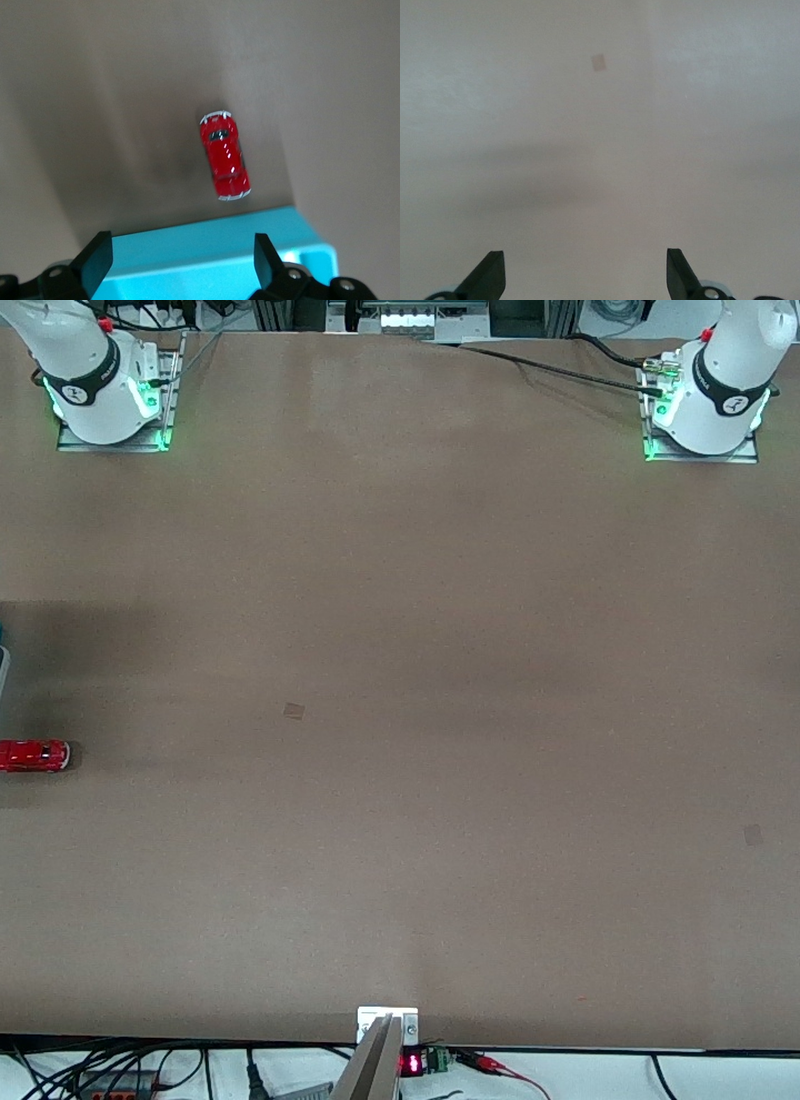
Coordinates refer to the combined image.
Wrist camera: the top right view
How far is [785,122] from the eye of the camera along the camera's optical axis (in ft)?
1.663

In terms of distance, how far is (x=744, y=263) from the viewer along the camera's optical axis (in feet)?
1.891

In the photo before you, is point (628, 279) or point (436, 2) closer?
point (436, 2)

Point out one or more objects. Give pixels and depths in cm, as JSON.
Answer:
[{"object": "bench", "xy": [602, 155], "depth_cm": 53.8}]

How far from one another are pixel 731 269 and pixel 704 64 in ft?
1.420

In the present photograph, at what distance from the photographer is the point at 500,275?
0.480ft

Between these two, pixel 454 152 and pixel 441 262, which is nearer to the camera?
pixel 454 152

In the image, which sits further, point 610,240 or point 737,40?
point 610,240

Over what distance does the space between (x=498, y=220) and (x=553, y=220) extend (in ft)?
0.380

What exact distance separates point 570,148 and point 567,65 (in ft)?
0.509

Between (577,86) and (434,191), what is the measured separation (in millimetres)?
368

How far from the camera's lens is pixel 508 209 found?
572 mm

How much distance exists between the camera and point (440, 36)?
502 mm

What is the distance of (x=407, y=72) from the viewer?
51.9 centimetres

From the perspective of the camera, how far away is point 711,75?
49.5 centimetres

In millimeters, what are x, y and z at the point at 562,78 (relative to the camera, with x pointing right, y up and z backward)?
(-69, 132, -509)

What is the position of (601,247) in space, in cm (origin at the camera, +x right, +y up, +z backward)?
(0.3, -20.9, -58.4)

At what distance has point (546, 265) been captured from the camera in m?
0.599
